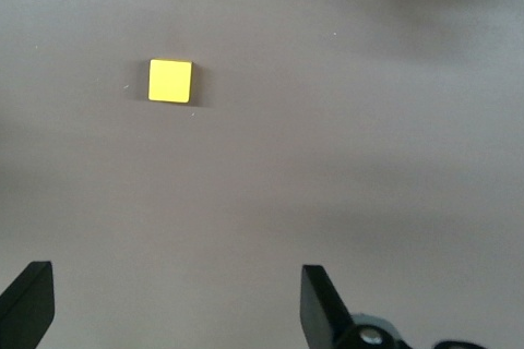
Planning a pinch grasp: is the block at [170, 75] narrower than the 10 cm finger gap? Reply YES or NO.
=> YES
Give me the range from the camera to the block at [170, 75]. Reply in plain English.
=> Along the camera's viewing axis, the block at [170, 75] is 0.518 m out.
